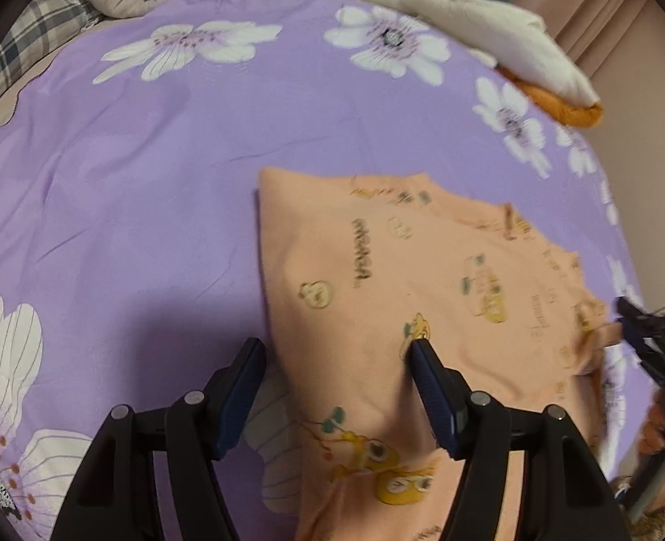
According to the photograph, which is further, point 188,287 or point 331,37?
point 331,37

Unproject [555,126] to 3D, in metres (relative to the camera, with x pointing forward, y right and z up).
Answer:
(0.441, 0.543, 0.360)

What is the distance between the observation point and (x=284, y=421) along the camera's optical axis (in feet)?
0.34

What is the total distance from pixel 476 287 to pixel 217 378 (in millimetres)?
147

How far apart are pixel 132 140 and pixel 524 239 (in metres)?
0.34

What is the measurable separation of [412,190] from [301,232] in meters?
0.11

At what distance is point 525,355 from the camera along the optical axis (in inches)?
6.16

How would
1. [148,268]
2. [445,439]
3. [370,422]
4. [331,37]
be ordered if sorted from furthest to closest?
[331,37] → [148,268] → [370,422] → [445,439]

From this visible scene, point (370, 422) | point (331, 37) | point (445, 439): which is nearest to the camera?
point (445, 439)

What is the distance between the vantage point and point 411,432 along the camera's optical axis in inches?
3.65

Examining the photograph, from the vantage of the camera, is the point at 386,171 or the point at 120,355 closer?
the point at 120,355

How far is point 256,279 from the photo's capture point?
13.0cm

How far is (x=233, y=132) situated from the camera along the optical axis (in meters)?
0.17

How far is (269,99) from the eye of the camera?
20.2cm

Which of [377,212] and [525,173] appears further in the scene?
[525,173]

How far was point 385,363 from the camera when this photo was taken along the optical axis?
100 mm

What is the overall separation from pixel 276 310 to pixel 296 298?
12 mm

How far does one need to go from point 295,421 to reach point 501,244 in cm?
19.2

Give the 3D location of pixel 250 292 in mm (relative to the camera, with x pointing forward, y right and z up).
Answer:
(126, -38, -10)

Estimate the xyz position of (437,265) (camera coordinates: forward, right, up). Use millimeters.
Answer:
(140, 56, 3)

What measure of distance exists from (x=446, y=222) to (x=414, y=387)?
0.349 ft

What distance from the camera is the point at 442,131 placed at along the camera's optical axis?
0.27 meters

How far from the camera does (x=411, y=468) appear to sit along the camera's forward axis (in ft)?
0.34
